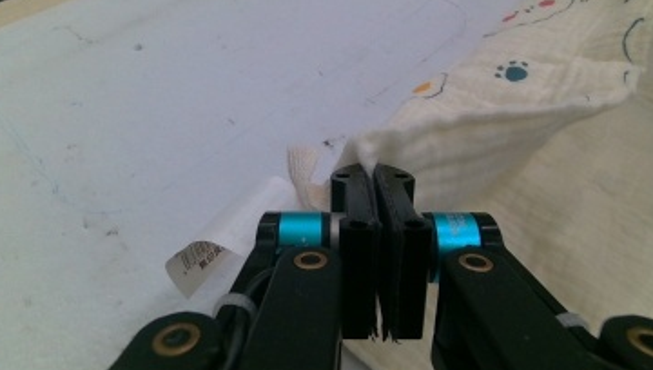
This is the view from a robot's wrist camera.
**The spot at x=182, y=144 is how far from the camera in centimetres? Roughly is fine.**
22 cm

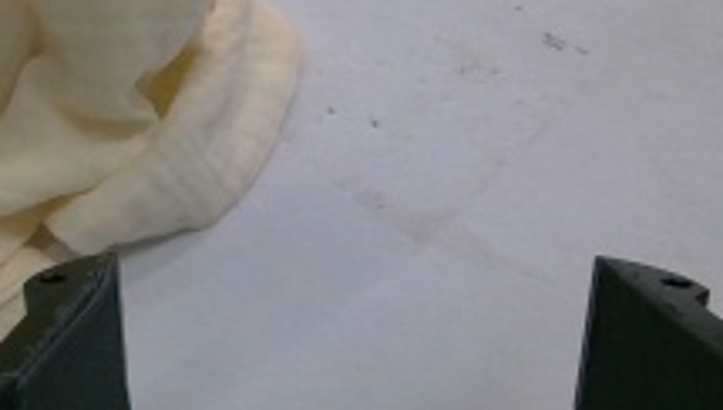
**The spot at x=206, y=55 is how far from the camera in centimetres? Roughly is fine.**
20 cm

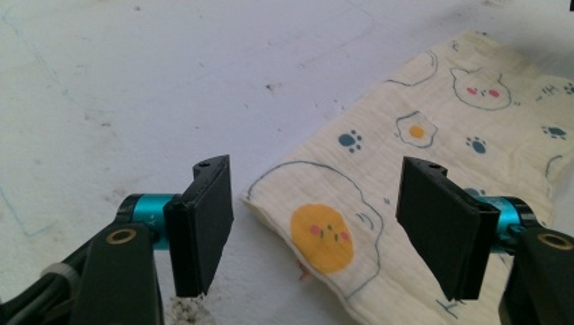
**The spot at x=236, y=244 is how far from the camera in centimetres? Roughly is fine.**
15 cm

